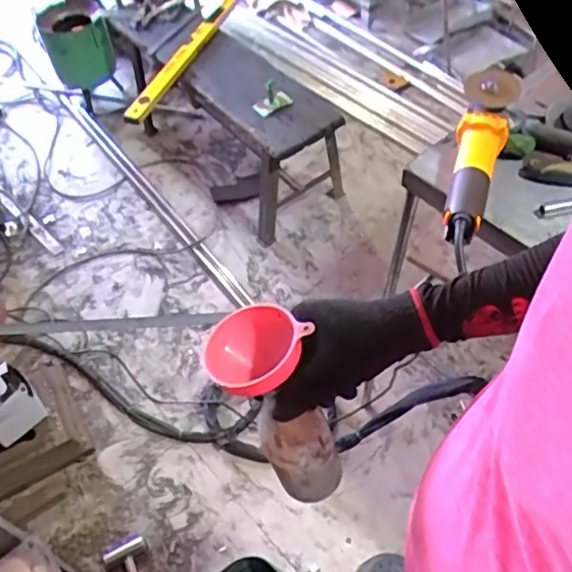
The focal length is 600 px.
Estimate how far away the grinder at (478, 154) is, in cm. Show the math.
Opposite edges: (498, 66), (449, 241)
True size: about 26.3 cm
Size in pixels = sqrt((498 - 449)^2 + (241 - 66)^2) = 182 px
Distance from the camera = focal length * true size / size in pixels = 600 * 26.3 / 182 = 86.7 cm
